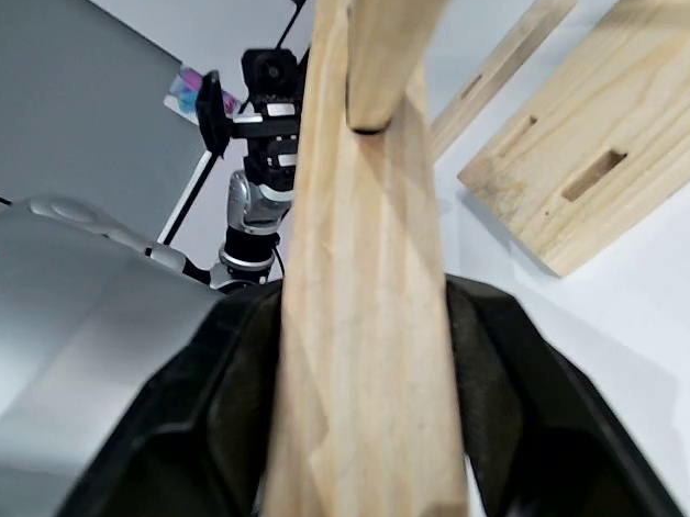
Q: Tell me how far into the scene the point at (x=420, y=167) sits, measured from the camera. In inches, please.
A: approximately 3.4 in
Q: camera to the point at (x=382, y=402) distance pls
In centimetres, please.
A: approximately 6.6 cm
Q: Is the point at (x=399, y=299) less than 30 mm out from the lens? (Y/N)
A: N
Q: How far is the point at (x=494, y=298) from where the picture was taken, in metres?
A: approximately 0.067 m
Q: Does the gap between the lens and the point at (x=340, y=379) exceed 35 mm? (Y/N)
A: Y
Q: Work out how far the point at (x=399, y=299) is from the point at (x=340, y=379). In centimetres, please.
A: approximately 2.1 cm
